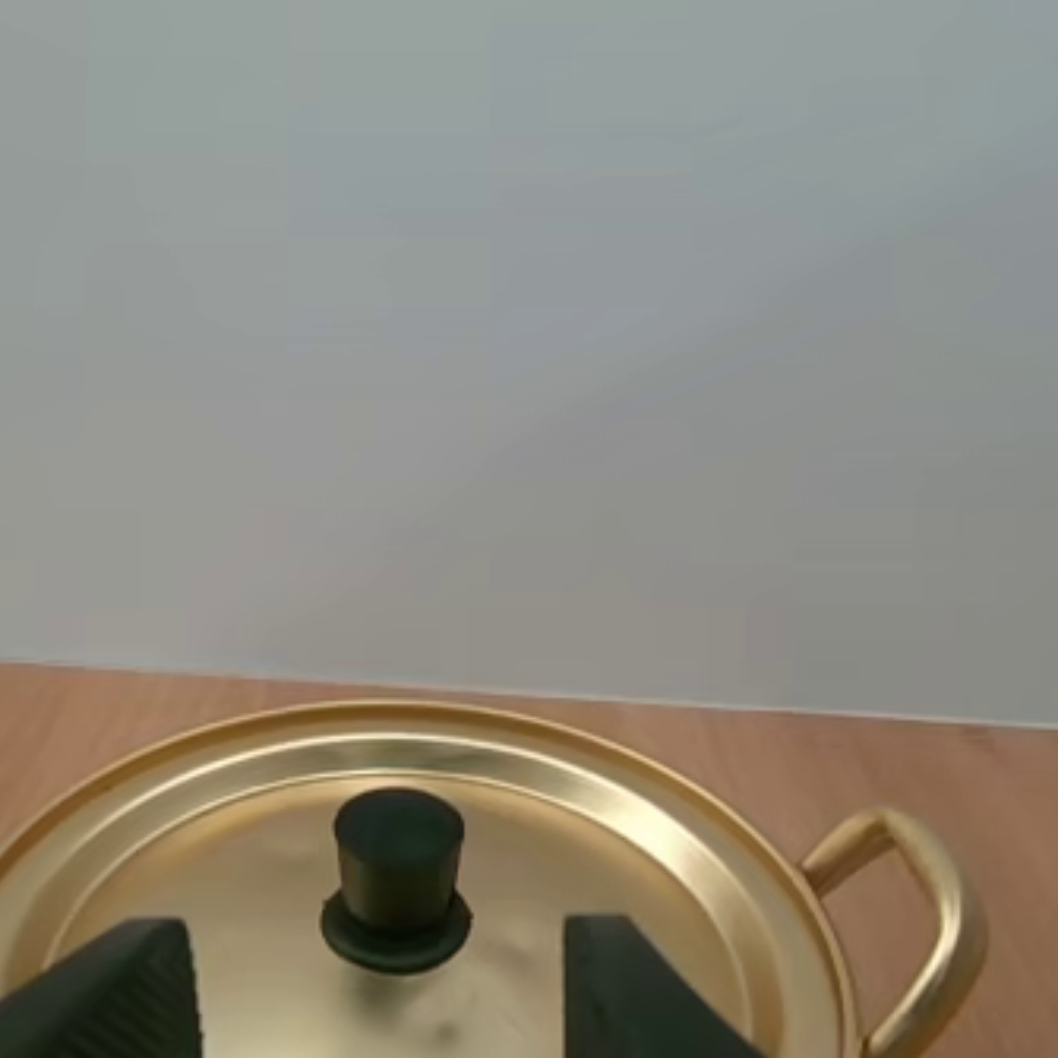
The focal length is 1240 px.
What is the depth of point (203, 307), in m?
0.375
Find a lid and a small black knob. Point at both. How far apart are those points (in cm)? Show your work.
Lid: pixel (317, 1037), depth ≈ 20.0 cm
Small black knob: pixel (396, 920), depth ≈ 21.8 cm
Gap in the image plane ≈ 1.9 cm
Depth gap = 21.8 - 20.0 = 1.8 cm
Distance = sqrt(gap in the image plane^2 + depth gap^2) = sqrt(1.9^2 + 1.8^2) = 2.6 cm
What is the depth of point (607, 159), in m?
0.359
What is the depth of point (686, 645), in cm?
44.2
